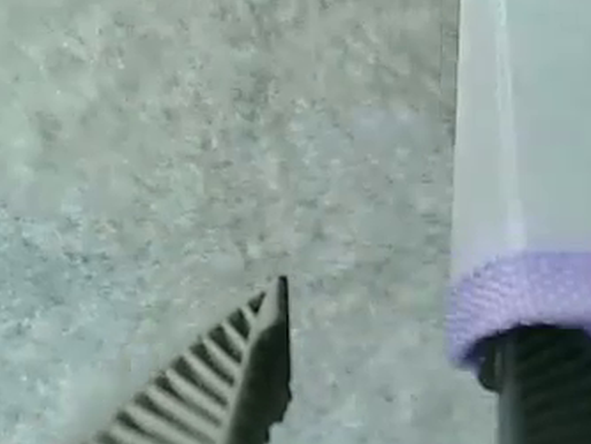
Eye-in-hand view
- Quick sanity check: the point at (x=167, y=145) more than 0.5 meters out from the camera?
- nope
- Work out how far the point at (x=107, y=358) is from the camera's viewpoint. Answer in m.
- 0.260 meters
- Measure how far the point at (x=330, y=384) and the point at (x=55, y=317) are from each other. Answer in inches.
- 3.6 inches
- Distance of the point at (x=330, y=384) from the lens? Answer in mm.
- 240 millimeters
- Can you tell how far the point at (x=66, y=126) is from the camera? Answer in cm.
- 26.3 centimeters
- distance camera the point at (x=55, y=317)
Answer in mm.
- 264 millimeters
